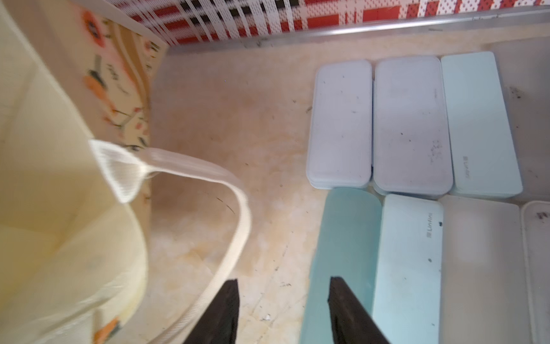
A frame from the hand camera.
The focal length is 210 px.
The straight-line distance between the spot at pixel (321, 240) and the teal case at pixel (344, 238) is 3.0 cm.
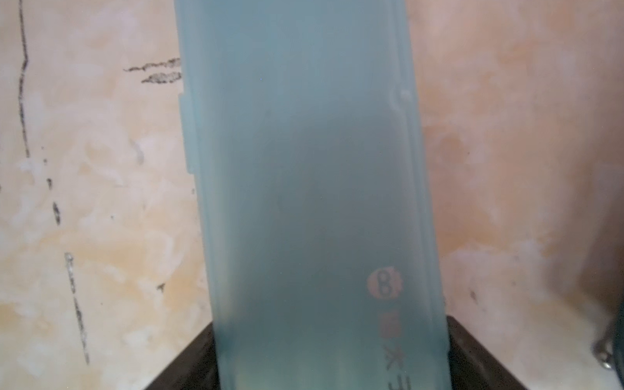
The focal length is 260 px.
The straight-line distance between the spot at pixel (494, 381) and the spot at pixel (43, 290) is 16.3 cm.
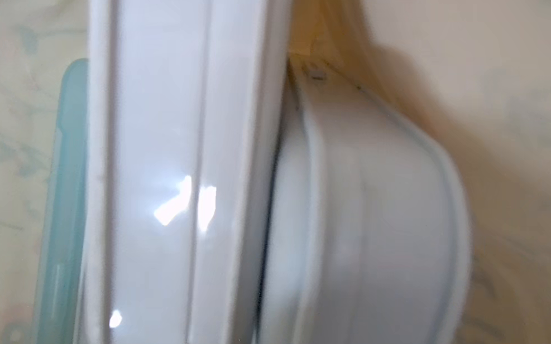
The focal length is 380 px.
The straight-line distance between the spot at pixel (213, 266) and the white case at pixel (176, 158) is 1.9 cm.
